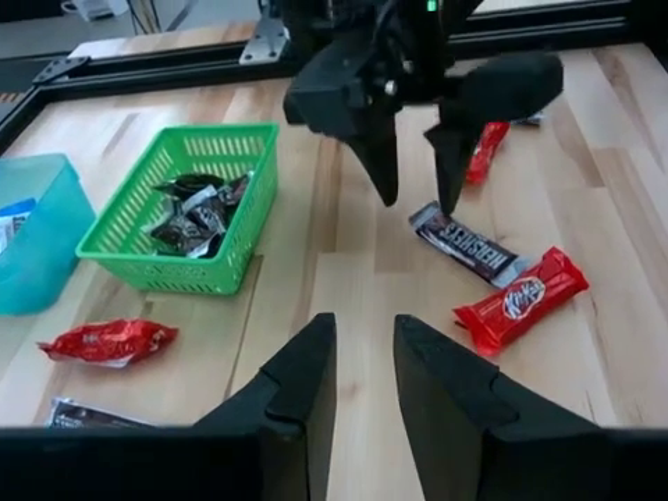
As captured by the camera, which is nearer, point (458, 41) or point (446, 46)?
point (446, 46)

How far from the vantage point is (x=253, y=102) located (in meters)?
0.515

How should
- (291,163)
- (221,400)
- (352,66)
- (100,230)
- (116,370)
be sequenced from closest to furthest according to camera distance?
(352,66)
(221,400)
(116,370)
(100,230)
(291,163)

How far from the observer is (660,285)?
289 mm

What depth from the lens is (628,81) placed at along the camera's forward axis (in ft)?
1.444

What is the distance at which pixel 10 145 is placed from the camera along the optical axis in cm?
53.2

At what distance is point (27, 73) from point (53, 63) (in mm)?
2926

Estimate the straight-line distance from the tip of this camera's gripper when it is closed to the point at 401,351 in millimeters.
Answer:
17

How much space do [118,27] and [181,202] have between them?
3474 mm

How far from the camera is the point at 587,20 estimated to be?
50.7 cm

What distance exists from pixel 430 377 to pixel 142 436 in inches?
2.05

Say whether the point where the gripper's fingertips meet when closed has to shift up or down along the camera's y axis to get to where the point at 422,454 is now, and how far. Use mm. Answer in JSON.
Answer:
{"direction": "down", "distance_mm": 17}

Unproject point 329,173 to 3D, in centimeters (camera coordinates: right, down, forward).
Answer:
(-0.5, -7.0, 41.2)

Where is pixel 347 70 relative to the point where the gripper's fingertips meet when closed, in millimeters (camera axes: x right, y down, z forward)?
(-1, -116, 131)

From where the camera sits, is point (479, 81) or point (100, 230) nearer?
point (479, 81)

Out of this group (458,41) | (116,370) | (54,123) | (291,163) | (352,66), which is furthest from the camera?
(54,123)

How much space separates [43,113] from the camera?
0.570 m

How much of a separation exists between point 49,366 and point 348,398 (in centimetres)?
21.7

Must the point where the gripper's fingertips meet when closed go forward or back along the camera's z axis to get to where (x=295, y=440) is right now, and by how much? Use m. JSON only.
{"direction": "back", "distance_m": 0.063}

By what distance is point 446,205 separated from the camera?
31.7 centimetres

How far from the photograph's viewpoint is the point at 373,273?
12.95 inches

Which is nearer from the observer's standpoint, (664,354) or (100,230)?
(664,354)

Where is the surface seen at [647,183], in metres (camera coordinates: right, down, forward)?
(0.241, -0.052, 0.349)

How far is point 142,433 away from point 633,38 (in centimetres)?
60.5

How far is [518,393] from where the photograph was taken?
6.8 centimetres

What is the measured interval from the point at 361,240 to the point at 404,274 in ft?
0.156

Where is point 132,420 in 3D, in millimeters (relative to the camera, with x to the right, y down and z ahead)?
(-123, 104, 271)
